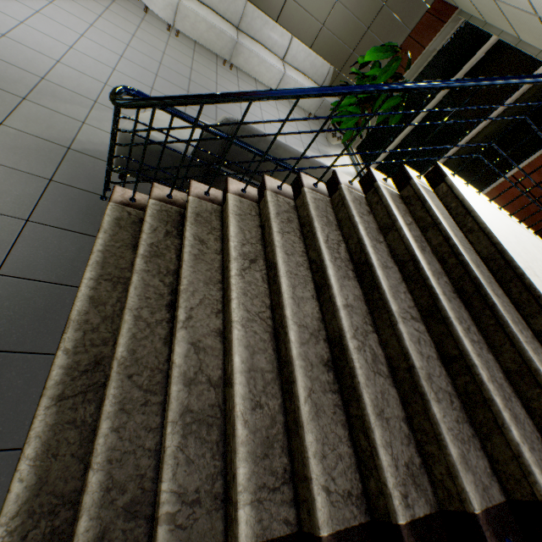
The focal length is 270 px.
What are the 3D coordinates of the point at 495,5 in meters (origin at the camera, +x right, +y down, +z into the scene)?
(3.41, -4.03, 4.11)

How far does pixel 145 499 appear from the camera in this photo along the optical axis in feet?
4.26

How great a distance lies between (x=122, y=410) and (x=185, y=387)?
0.34m

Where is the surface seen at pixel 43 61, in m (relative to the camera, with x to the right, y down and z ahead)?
(-2.63, -2.43, 3.14)

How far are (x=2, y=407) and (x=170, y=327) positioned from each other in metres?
0.93

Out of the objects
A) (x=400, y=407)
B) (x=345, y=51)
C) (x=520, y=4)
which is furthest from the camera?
(x=345, y=51)

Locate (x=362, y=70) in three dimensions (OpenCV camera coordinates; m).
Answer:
(2.45, -5.34, 7.23)

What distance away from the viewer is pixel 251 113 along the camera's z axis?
17.8 feet

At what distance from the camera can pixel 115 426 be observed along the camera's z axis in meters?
1.39

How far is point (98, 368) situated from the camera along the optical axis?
1637mm

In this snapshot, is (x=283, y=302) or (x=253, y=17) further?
(x=253, y=17)

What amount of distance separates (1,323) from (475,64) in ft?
26.0

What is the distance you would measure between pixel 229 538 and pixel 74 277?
1900 millimetres

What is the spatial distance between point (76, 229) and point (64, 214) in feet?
0.54

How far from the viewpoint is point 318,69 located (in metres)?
6.91

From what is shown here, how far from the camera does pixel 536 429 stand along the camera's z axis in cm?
147

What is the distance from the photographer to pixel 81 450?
1406mm

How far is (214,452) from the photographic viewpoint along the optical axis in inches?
55.1

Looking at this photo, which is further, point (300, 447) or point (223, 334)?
point (223, 334)

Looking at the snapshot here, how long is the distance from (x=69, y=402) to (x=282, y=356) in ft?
3.96

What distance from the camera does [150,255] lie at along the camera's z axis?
6.72 ft

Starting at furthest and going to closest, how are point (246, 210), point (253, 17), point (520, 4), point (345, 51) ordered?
point (345, 51)
point (253, 17)
point (520, 4)
point (246, 210)

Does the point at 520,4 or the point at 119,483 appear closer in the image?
the point at 119,483
